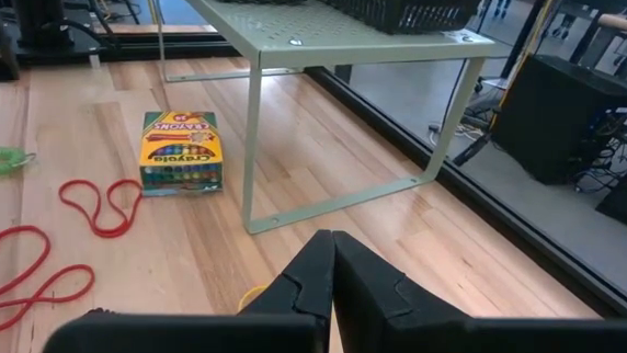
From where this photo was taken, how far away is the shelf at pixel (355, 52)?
Around 24.8 cm.
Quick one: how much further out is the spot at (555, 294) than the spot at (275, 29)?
4.6 cm more distance.
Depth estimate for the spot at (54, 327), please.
It's about 20.9 cm away.
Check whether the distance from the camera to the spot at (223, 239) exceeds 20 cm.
yep
